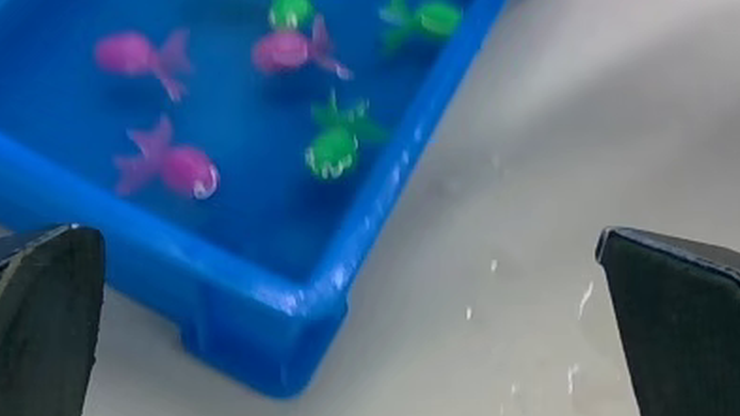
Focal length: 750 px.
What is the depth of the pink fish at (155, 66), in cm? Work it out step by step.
Physical size ≈ 3.3 cm
Endpoints: (107, 69), (191, 64)
Apparent size = sqrt((191 - 107)^2 + (69 - 64)^2) = 84 px
Depth = focal length * physical size / apparent size = 750 * 3.3 / 84 = 29.5 cm
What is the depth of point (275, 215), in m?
0.275
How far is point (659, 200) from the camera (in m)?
0.303
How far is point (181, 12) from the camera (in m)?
0.311
